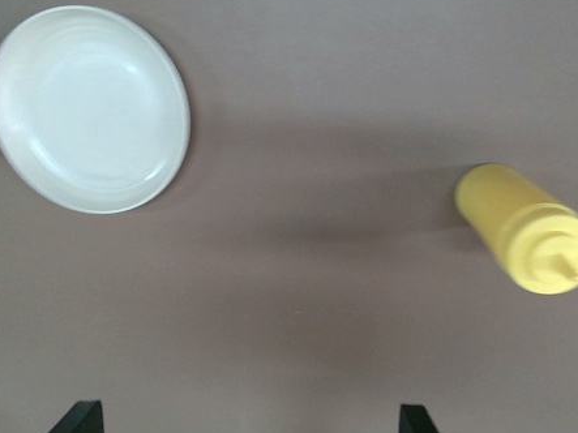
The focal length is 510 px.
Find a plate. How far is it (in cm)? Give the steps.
Location: (86, 97)
Opposite edges: (88, 7), (88, 211)
Apparent size = 211 - 7 = 204 px
Real size ≈ 19.9 cm
Distance = focal length · real size / apparent size = 510 · 19.9 / 204 = 49.8 cm
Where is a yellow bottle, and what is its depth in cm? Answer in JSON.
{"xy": [539, 240], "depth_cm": 34.7}
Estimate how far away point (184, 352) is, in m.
0.602
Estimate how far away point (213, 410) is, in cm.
62.7
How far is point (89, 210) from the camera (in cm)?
52.6
